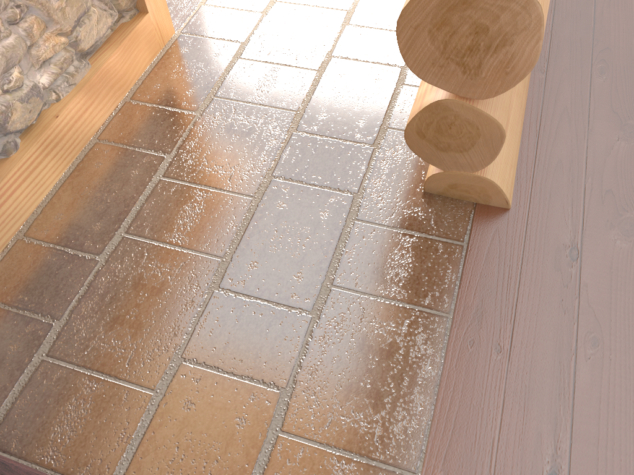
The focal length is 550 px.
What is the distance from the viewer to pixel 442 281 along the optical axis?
188cm

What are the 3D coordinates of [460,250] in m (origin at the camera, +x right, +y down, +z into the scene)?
(0.51, 0.05, 1.95)

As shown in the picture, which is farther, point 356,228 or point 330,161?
point 330,161

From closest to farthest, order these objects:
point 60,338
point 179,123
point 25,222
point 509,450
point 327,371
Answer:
point 509,450
point 327,371
point 60,338
point 25,222
point 179,123

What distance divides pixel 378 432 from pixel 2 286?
1407mm

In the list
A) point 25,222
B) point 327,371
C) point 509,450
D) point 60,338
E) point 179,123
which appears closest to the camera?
point 509,450

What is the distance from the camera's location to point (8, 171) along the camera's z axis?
6.61 ft

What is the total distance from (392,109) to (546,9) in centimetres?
96

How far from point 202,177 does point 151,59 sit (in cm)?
87

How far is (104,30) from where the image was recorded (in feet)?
7.83

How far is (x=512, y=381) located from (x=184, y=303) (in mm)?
1090

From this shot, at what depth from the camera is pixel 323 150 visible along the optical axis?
2.28 metres

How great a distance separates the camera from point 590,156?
2.19 meters

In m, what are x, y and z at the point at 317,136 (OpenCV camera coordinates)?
(0.00, -0.43, 2.33)

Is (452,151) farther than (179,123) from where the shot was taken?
No

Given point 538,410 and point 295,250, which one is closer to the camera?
point 538,410

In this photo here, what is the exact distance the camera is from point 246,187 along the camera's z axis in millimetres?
2182

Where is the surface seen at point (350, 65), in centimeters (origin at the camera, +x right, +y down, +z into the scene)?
(16, -82, 261)

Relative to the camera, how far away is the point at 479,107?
5.71 feet

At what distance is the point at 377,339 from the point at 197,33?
193cm

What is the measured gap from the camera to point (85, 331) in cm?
184

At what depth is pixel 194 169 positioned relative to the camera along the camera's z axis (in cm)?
226

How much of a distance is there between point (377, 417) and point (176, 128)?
4.95 feet
